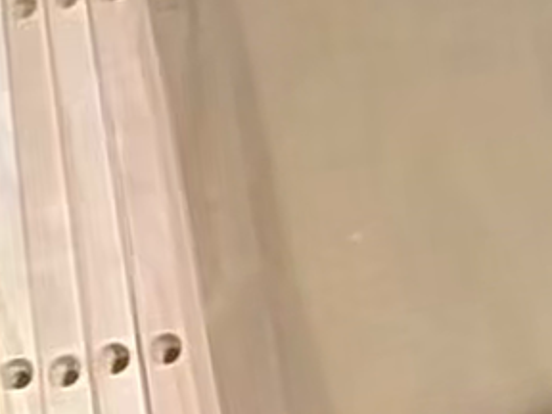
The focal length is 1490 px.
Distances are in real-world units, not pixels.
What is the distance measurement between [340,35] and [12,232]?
19.7cm

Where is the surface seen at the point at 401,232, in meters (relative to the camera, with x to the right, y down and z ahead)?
(0.058, 0.012, 0.687)

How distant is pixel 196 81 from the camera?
733mm

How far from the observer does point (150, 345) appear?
2.027 feet

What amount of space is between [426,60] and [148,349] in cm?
21.7

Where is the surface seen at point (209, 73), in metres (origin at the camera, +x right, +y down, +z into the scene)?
(-0.032, -0.066, 0.735)

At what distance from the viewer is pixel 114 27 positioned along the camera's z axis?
70.4cm

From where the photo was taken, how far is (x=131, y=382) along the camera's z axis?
0.61 meters

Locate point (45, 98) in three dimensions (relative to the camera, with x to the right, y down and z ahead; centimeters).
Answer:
(-10.4, -4.9, 68.4)

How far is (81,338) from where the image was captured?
62.2 centimetres

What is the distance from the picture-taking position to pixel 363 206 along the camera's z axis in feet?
2.28

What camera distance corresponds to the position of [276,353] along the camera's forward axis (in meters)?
0.66

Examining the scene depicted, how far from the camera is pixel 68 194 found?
656 millimetres

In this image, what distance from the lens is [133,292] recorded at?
0.63 meters
